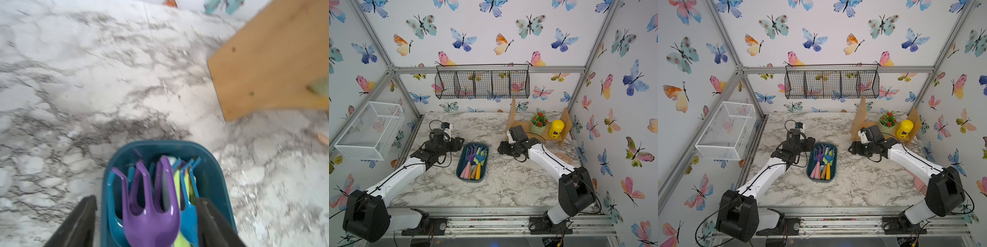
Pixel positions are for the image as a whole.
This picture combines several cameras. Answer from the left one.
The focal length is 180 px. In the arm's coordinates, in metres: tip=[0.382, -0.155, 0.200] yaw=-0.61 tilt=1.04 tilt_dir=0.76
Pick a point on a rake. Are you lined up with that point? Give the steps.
Rake: at (152, 222)
Where the gripper would land if lowered vertically: (107, 214)
Gap right in the image ~ 0.049 m
Gap up in the image ~ -0.007 m
Image right, in the arm's axes = (cos(yaw), sin(yaw)) = (cos(-0.61), sin(-0.61)) = (0.820, -0.573)
Image up, in the arm's axes = (-sin(yaw), cos(yaw)) = (0.573, 0.820)
Move = gap right * image right + gap up * image up = 0.049 * (0.820, -0.573) + (-0.007) * (0.573, 0.820) = (0.036, -0.034) m
Target = tip + move = (0.382, -0.155) + (0.036, -0.034) = (0.418, -0.189) m
Distance to move = sqrt(0.036**2 + (-0.034)**2) = 0.050 m
Lined up (within 0.02 m)? 0.050 >= 0.02, so no
